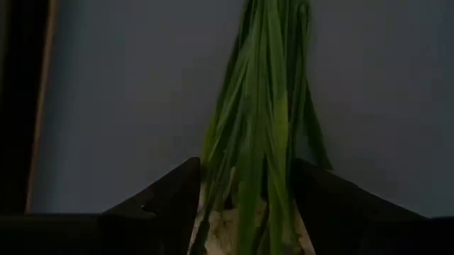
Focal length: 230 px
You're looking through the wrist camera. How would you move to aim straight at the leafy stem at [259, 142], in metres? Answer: Slide 0.003m right and 0.017m up.
